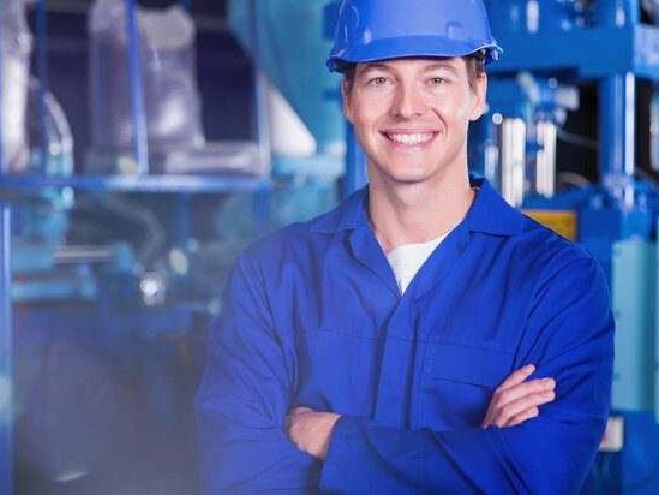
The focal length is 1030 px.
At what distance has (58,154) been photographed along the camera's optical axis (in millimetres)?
4408

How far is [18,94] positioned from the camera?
352 cm

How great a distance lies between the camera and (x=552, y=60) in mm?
2536

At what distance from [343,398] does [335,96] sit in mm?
1761

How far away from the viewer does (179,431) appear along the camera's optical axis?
3763 millimetres

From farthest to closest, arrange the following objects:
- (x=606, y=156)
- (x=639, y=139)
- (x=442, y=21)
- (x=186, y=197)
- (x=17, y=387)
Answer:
1. (x=639, y=139)
2. (x=186, y=197)
3. (x=17, y=387)
4. (x=606, y=156)
5. (x=442, y=21)

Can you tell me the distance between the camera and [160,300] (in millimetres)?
3947

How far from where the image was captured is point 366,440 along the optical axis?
129 centimetres

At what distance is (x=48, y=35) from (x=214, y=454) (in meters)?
9.26

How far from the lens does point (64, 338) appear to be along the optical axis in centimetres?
347

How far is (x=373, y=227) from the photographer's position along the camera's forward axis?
4.68 ft

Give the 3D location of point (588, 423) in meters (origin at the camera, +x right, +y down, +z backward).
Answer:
(0.33, 0.22, -1.29)

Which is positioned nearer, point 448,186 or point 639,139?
point 448,186

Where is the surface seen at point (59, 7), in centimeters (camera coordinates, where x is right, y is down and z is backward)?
(-238, -211, -900)

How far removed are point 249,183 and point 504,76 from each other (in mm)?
1422

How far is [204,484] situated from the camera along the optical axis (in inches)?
55.1

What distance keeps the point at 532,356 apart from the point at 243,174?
2.71 metres

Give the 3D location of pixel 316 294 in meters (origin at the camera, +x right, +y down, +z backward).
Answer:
(-0.02, 0.07, -1.42)

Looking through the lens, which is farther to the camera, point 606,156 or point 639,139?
point 639,139

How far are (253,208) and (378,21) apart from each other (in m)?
3.12

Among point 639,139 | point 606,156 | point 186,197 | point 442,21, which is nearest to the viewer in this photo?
point 442,21

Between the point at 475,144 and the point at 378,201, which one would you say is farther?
the point at 475,144

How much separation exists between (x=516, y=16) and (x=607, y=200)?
51 cm
